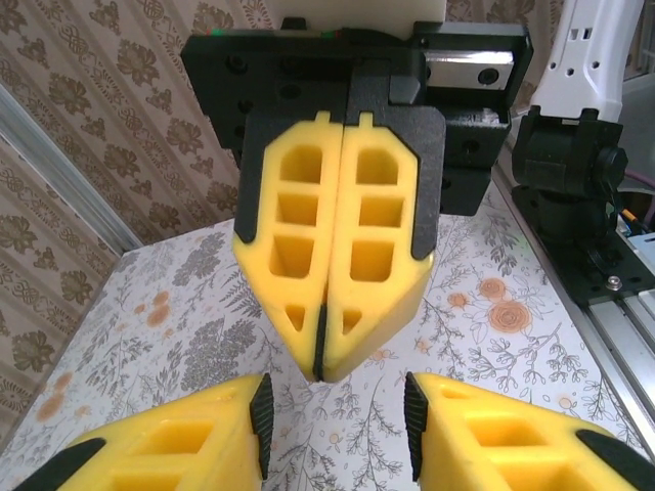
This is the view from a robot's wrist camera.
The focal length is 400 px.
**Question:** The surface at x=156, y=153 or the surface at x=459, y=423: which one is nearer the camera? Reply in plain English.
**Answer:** Pretty sure it's the surface at x=459, y=423.

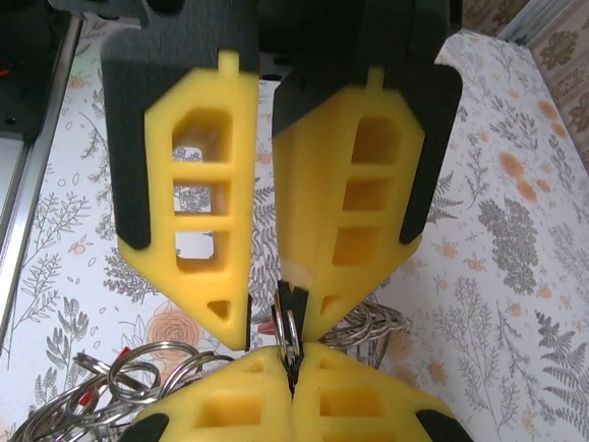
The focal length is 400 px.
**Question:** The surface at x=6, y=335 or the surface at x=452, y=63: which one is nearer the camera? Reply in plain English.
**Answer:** Pretty sure it's the surface at x=6, y=335.

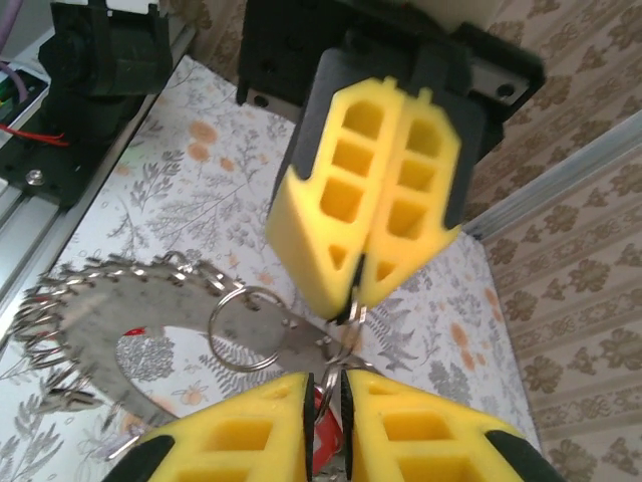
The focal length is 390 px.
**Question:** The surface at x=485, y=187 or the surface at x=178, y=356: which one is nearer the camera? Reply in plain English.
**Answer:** Pretty sure it's the surface at x=178, y=356.

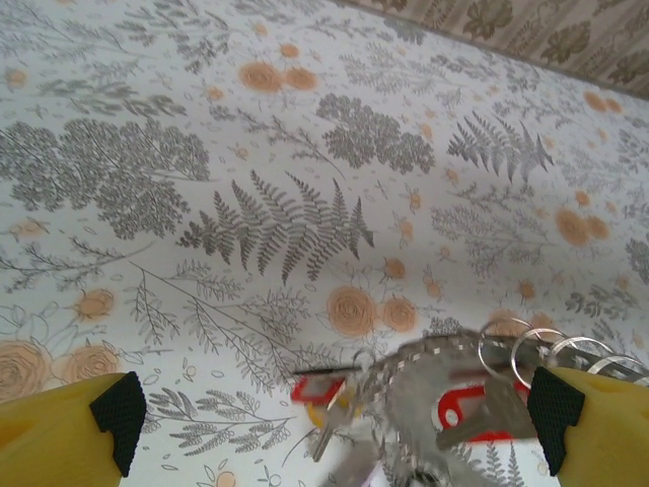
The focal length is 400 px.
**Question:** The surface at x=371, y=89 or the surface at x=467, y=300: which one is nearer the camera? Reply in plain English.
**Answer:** Pretty sure it's the surface at x=467, y=300.

